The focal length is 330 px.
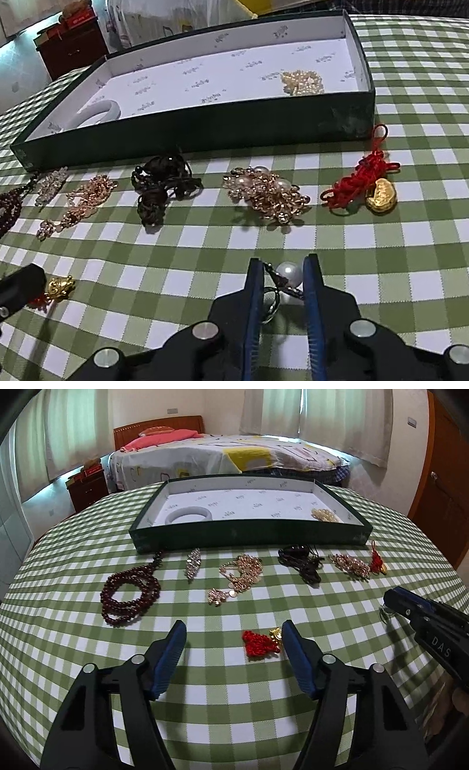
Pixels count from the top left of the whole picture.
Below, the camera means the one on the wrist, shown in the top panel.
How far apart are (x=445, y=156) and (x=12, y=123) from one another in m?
0.610

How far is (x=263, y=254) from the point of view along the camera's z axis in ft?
0.499

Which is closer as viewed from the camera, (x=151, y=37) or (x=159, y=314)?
(x=159, y=314)

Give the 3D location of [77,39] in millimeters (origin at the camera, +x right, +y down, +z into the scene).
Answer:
(-1090, -989, 1816)

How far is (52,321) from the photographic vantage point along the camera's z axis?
0.152 m

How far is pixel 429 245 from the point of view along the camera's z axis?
0.128 m

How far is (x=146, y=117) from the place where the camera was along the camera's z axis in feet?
0.695

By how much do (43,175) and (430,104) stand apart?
0.344 m

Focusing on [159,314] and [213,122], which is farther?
[213,122]

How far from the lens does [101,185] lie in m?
0.228

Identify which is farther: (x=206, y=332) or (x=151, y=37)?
(x=151, y=37)

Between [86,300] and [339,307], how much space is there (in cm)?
13.6

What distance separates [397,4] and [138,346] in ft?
2.834

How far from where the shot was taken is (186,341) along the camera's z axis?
0.244 ft

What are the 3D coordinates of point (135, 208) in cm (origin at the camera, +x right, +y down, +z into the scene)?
(-6.4, 1.1, 20.2)

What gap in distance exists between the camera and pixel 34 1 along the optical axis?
1715mm

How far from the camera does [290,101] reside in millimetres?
184
